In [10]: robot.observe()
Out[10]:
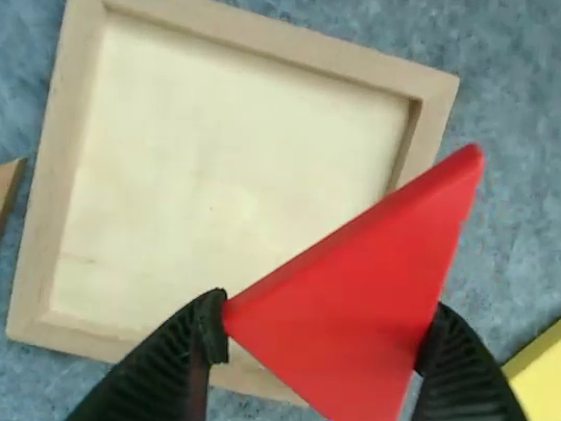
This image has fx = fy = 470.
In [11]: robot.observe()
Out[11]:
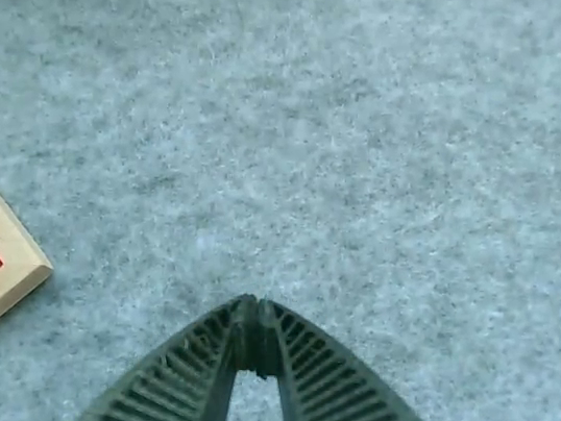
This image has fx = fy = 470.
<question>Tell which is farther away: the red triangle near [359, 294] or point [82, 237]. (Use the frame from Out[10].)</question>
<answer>Point [82, 237], I'd say.</answer>
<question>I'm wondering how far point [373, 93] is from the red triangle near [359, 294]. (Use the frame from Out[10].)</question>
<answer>Roughly 2.9 inches in a straight line.</answer>
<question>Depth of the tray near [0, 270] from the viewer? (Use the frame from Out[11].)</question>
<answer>Somewhere near 6.2 inches.</answer>
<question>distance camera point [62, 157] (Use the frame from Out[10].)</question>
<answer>It's roughly 5.8 inches from the lens.</answer>
